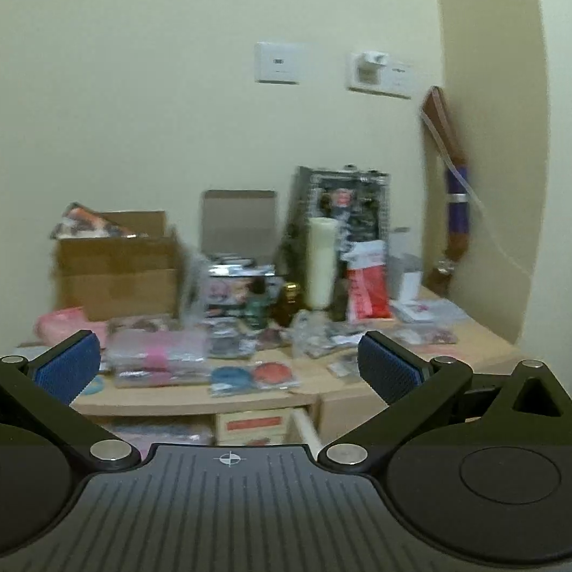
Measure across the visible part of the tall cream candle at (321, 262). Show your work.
Real size: about 16.6 cm
Edge pixels: (319, 310), (324, 217)
Apparent size = sqrt((324 - 319)^2 + (310 - 217)^2) = 93 px
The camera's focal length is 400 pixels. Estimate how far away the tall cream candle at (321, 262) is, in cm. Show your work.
Depth = focal length * real size / apparent size = 400 * 16.6 / 93 = 71.4 cm
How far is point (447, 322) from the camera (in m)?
0.681
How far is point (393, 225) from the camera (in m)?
0.859
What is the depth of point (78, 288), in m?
0.686
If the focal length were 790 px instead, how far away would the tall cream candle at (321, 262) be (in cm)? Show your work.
Depth = focal length * real size / apparent size = 790 * 16.6 / 93 = 141.0 cm
